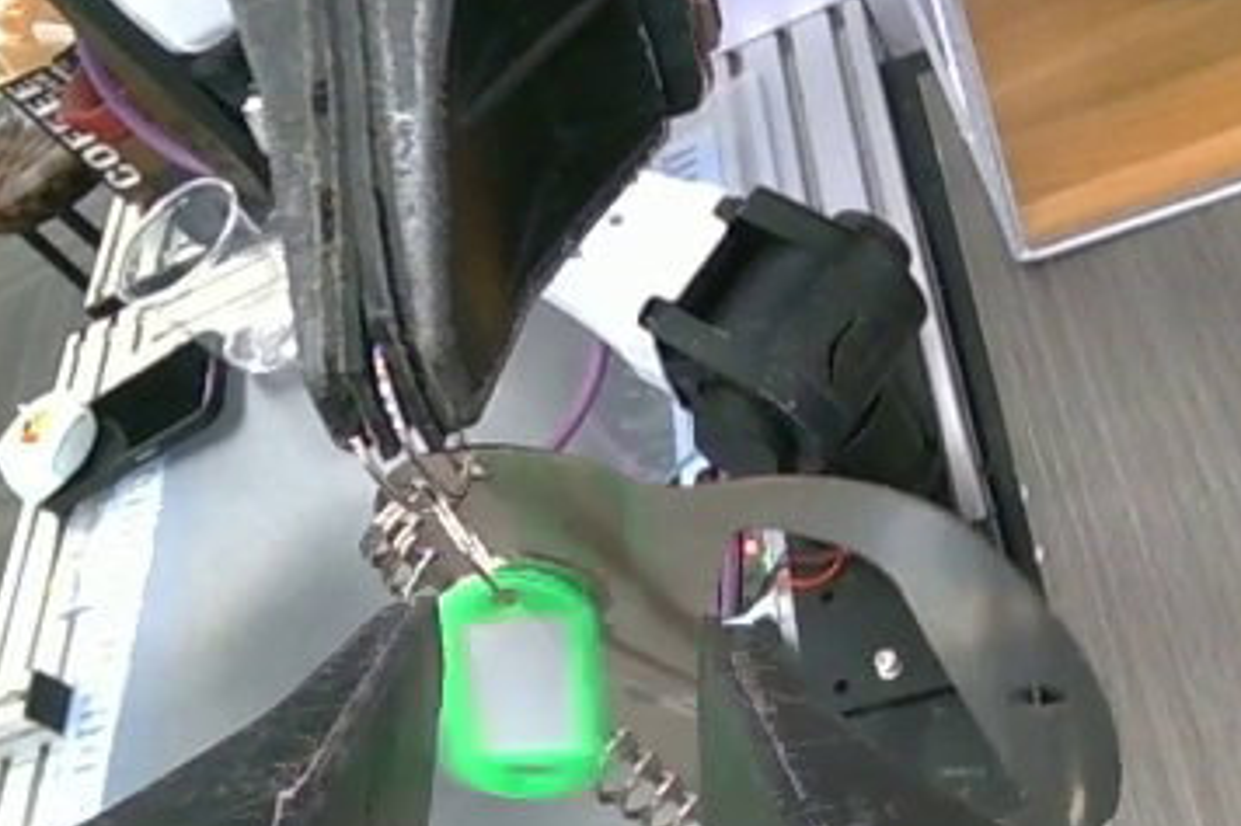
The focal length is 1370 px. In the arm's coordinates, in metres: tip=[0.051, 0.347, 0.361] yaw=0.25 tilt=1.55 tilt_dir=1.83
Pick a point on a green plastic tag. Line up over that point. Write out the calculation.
Green plastic tag: pixel (514, 681)
Going straight down, the gripper lands at: (590, 674)
Offset right in the picture ≈ -0.008 m
Offset up in the picture ≈ 0.000 m
Picture right, in the arm's axes = (cos(yaw), sin(yaw)) = (cos(0.25), sin(0.25)) = (0.969, 0.247)
Picture up, in the arm's axes = (-sin(yaw), cos(yaw)) = (-0.247, 0.969)
Move = offset right * picture right + offset up * picture up = -0.008 * (0.969, 0.247) + 0.000 * (-0.247, 0.969) = (-0.008, -0.002) m
Goal = tip + move = (0.051, 0.347) + (-0.008, -0.002) = (0.043, 0.345) m
Distance to move = sqrt((-0.008)^2 + (-0.002)^2) = 0.008 m
Lined up to begin with (within 0.02 m)? 0.008 < 0.02, so yes
